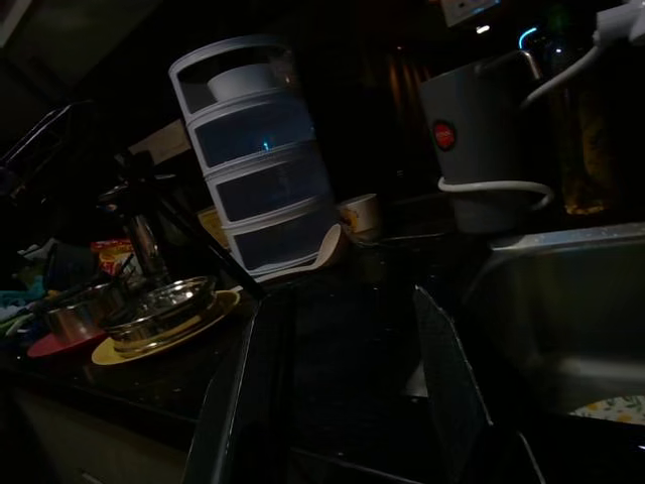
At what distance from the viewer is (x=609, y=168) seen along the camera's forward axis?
1.767 ft

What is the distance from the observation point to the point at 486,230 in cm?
60.5

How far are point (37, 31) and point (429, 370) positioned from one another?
1.10 meters

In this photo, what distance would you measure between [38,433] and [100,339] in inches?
12.19

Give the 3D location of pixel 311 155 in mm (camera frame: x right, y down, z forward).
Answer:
(-16, -148, 784)

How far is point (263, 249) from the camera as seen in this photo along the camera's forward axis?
2.534ft

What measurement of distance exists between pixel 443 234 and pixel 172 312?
434 millimetres

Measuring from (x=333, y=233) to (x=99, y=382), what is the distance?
0.40 metres

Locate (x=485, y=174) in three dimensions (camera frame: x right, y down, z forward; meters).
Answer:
(0.235, -0.082, 0.577)

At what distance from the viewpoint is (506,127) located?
56.3cm

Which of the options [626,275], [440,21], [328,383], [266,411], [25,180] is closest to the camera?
[266,411]

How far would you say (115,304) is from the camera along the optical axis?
75.1cm

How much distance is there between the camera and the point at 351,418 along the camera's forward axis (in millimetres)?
285

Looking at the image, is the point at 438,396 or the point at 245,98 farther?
the point at 245,98

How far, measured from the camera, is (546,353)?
1.869 feet

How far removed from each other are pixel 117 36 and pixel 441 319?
1220 millimetres

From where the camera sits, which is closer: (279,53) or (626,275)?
(626,275)

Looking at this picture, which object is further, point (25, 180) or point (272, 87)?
point (272, 87)

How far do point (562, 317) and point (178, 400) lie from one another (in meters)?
0.50

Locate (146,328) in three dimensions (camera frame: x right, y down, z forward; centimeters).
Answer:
(-23.1, 12.7, 54.0)

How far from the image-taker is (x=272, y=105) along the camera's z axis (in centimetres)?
74.4

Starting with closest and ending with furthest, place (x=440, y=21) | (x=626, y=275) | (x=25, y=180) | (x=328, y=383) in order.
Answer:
(x=25, y=180)
(x=328, y=383)
(x=626, y=275)
(x=440, y=21)

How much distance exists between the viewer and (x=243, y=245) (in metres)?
0.78
